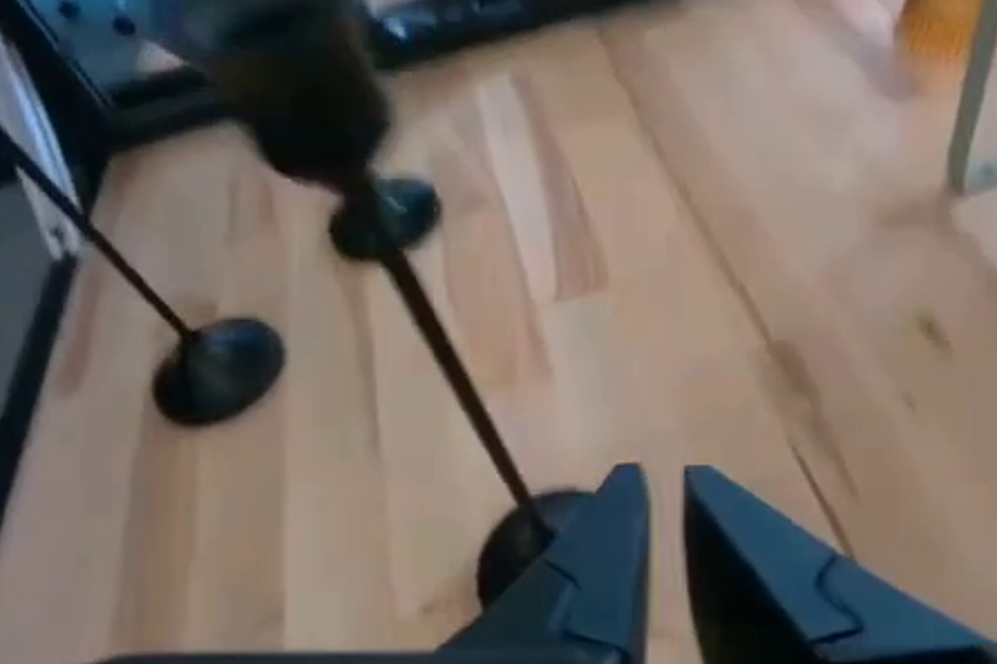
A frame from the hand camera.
left or right of the gripper, the black thin-stemmed holder @ [222, 365]?
[A] right
[B] left
B
Give the along-axis distance from the fingertip plane to the black thin-stemmed holder @ [222, 365].
[A] 14.5 centimeters
[B] 4.8 centimeters
[C] 8.4 centimeters
[D] 25.1 centimeters
D
